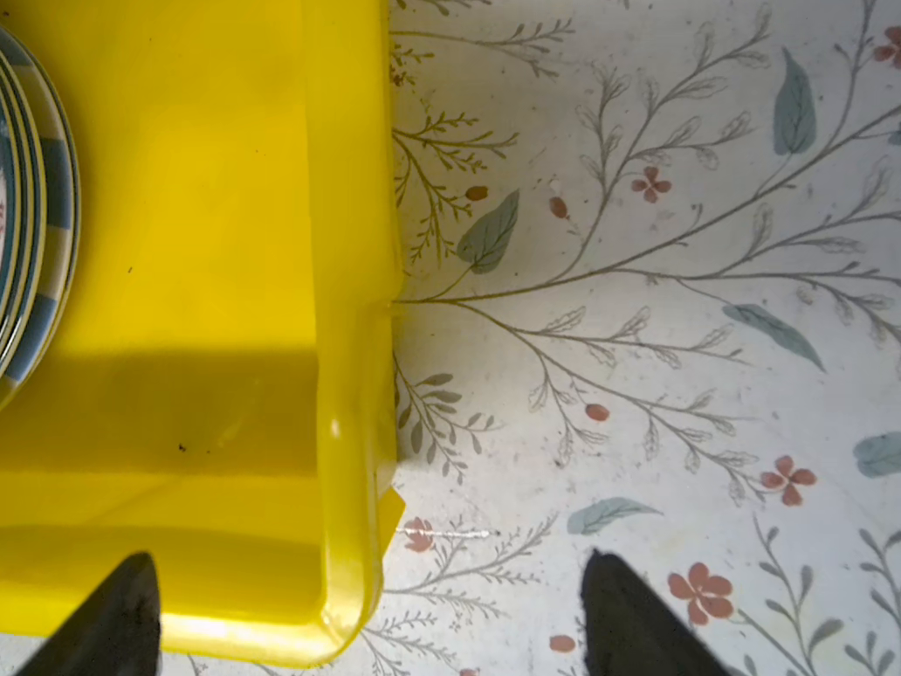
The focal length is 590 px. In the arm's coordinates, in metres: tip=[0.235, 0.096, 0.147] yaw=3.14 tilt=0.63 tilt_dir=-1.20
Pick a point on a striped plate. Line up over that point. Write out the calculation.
Striped plate: pixel (61, 214)
Spot straight below the gripper: (458, 434)
Offset right in the picture ≈ -0.158 m
Offset up in the picture ≈ 0.083 m
Picture right, in the arm's axes = (cos(yaw), sin(yaw)) = (cos(3.14), sin(3.14)) = (-1.000, 0.002)
Picture up, in the arm's axes = (-sin(yaw), cos(yaw)) = (-0.002, -1.000)
Move = offset right · picture right + offset up · picture up = -0.158 · (-1.000, 0.002) + 0.083 · (-0.002, -1.000) = (0.158, -0.083) m
Goal = tip + move = (0.235, 0.096) + (0.158, -0.083) = (0.393, 0.013) m
Length of the move = √(0.158² + (-0.083)²) = 0.178 m
Already lined up (within 0.02 m)? 0.178 ≥ 0.02, so no
